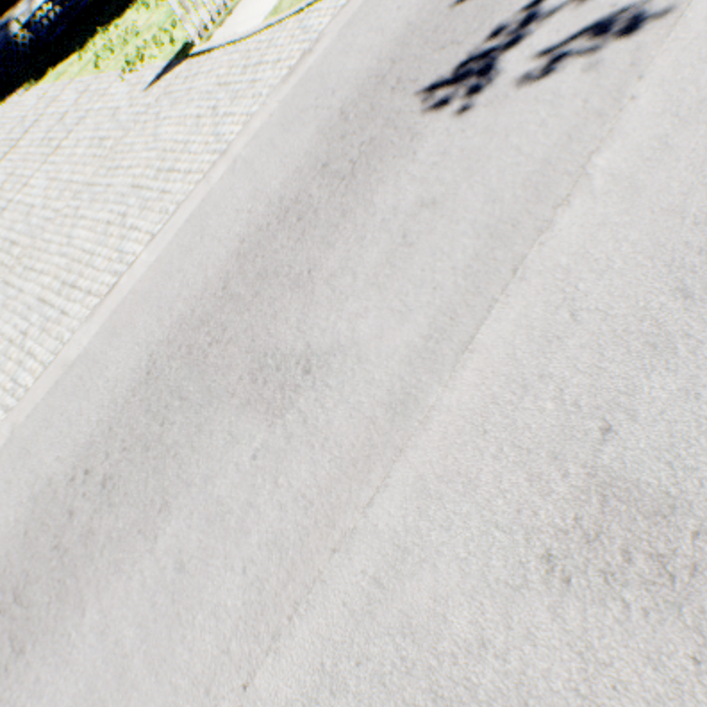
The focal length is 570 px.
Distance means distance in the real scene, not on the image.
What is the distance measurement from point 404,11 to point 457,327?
16.8 feet

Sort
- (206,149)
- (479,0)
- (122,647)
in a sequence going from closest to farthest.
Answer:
(122,647) → (479,0) → (206,149)

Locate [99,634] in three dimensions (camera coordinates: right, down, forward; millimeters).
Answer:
(-1926, 2129, 3950)

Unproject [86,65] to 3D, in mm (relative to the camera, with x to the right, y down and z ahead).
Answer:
(-6591, -6998, 13921)

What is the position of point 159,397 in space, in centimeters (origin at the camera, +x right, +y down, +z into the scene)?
(-187, 43, 528)

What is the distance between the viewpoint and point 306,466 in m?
4.09

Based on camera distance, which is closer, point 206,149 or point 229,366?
point 229,366

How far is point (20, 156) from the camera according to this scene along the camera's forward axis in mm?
12309

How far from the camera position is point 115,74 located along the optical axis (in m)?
12.3

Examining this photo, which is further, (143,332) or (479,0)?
(479,0)

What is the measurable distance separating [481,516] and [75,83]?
47.6 feet

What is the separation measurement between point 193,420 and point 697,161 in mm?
4171

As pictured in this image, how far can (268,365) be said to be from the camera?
4.89 metres

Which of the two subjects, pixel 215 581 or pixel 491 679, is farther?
pixel 215 581

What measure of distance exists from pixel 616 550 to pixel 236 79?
826cm

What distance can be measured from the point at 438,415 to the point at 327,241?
2328mm

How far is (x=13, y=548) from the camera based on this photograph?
4.91 m

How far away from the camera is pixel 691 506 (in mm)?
2998

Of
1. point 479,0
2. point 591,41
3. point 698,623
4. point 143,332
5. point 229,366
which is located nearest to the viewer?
point 698,623

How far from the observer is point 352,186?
5855mm

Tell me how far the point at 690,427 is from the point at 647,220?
1.57 meters

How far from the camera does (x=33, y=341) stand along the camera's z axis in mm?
6975

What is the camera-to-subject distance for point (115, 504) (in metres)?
4.68
